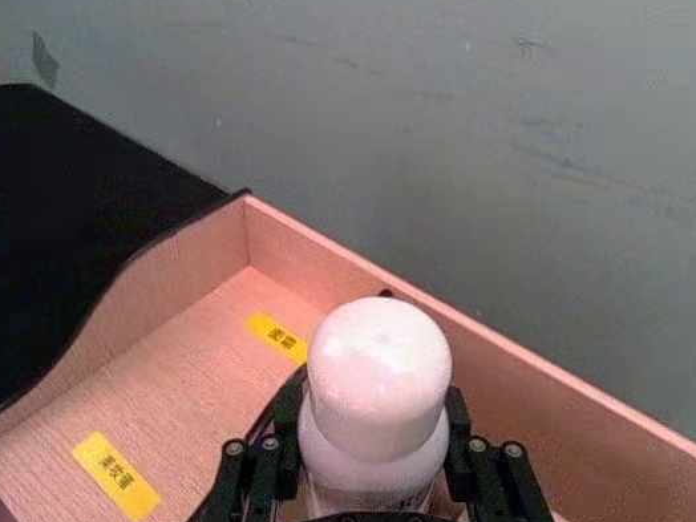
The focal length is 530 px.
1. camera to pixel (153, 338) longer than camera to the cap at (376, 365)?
Yep.
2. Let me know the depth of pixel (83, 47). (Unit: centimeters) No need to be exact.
About 58cm.
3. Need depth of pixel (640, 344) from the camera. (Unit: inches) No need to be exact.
About 13in.
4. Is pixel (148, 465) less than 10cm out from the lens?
Nope.
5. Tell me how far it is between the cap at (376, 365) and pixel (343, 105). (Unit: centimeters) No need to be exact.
About 30cm.
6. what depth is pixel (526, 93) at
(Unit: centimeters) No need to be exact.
About 29cm.
